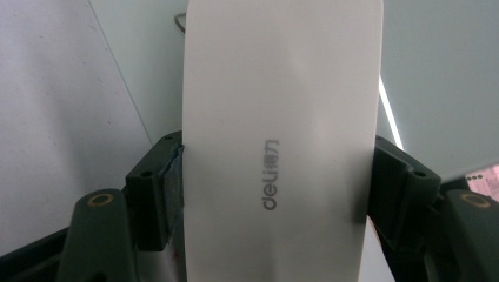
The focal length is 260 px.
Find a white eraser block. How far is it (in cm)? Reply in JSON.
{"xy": [281, 74], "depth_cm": 8.3}
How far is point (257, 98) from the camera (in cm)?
8.4
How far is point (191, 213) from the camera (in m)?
0.089
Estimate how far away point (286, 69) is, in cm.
8.3
